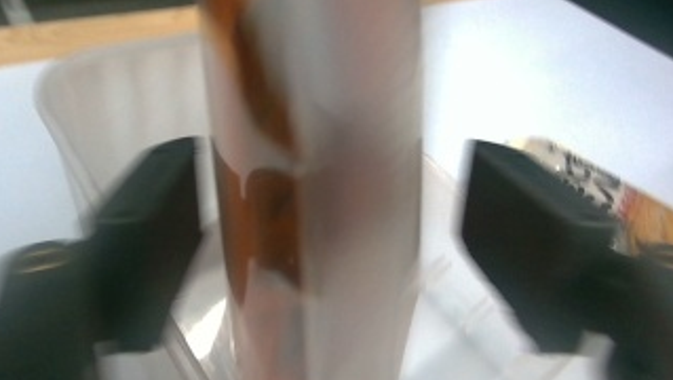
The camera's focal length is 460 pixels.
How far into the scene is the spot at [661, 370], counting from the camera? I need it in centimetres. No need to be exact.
6 cm

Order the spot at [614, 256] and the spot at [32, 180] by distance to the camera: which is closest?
The spot at [614, 256]

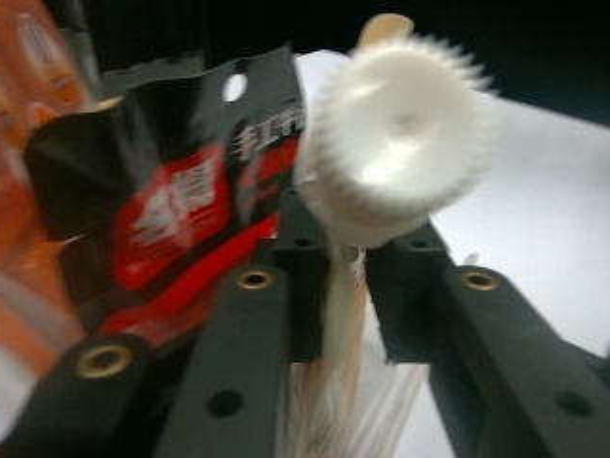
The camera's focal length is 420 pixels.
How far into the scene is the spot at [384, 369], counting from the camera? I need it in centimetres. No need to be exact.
21 cm

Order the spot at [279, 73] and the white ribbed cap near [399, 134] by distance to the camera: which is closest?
The white ribbed cap near [399, 134]

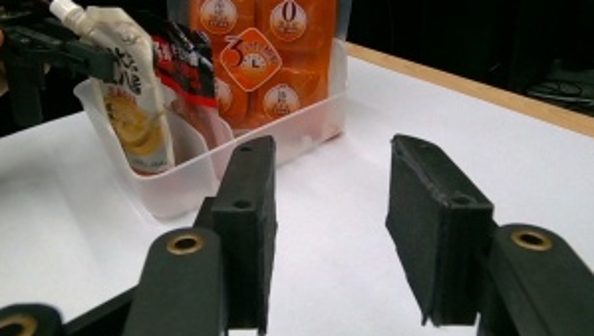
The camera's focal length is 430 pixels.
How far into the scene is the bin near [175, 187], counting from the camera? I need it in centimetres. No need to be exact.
35 cm

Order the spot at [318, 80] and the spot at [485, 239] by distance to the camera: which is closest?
The spot at [485, 239]

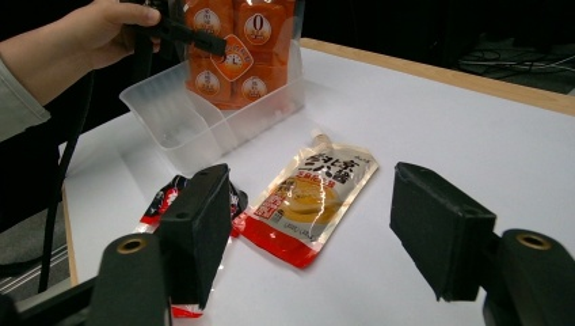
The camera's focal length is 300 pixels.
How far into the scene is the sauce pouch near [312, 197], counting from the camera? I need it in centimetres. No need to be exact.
29 cm

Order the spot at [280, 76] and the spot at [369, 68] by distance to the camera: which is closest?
The spot at [280, 76]

